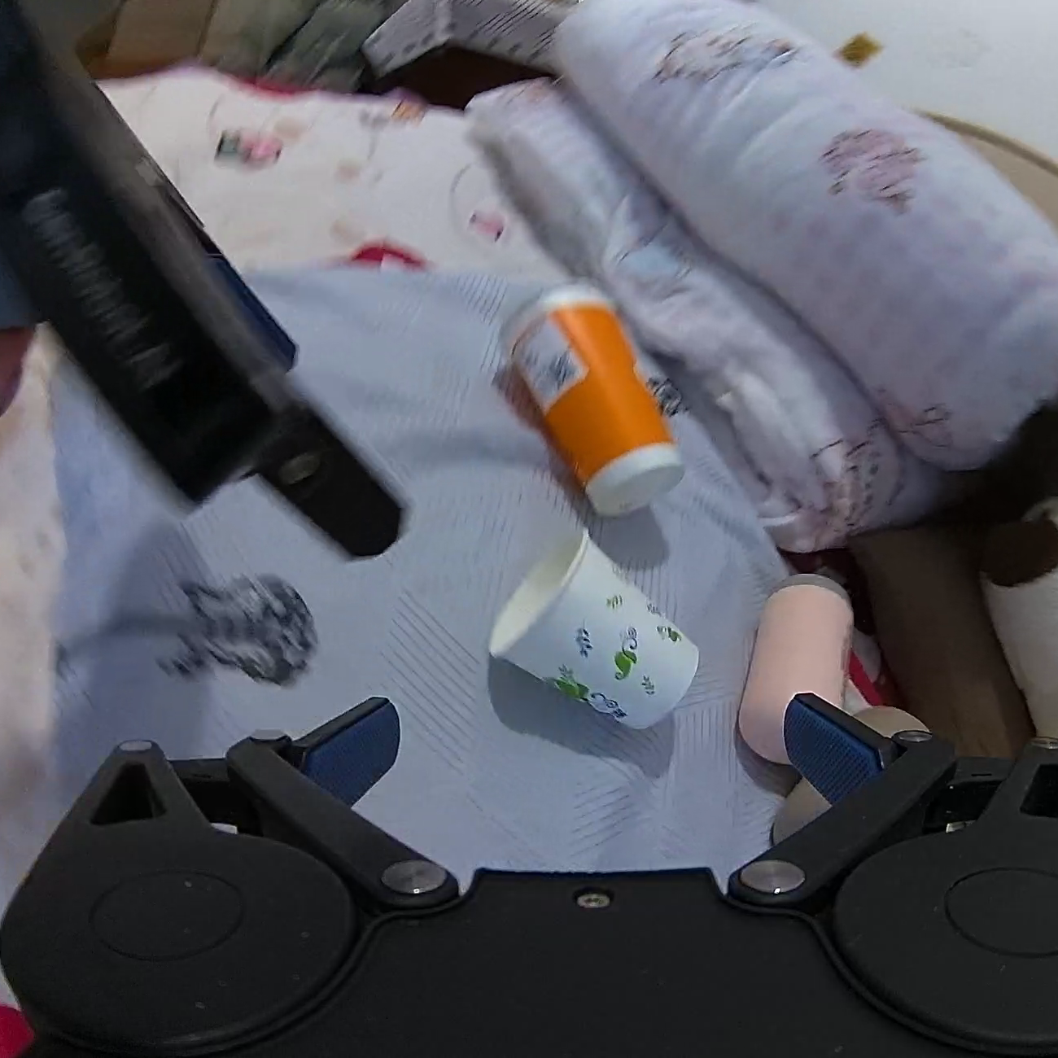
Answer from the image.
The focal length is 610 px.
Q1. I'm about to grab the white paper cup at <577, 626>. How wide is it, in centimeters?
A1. 5.5 centimeters

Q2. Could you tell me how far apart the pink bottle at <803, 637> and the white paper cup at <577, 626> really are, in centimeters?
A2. 15.6 centimeters

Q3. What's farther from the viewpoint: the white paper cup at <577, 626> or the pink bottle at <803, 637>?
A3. the pink bottle

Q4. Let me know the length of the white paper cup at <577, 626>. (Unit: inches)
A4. 3.8 inches

